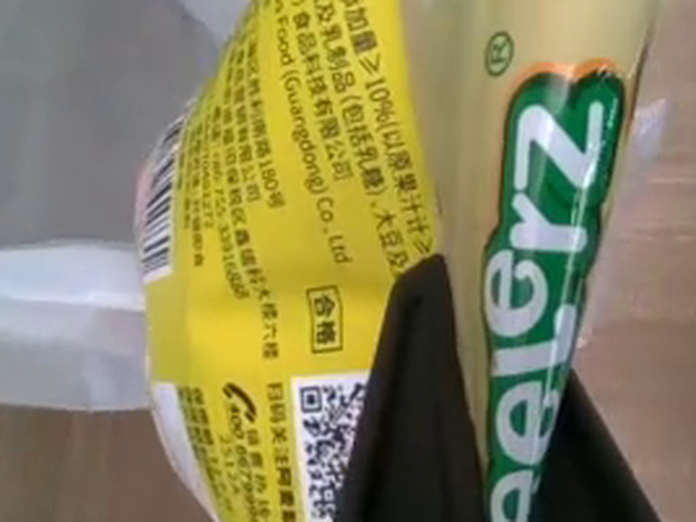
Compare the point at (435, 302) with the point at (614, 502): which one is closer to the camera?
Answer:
The point at (614, 502) is closer.
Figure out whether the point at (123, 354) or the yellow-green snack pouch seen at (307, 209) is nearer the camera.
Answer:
I'd say the yellow-green snack pouch seen at (307, 209).
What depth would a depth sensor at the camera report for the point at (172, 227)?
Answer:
The point at (172, 227) sits about 6 inches away.
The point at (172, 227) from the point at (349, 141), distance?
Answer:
roughly 2 inches
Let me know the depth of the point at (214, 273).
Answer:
The depth is 5 inches.
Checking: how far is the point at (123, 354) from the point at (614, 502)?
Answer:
About 6 inches apart.
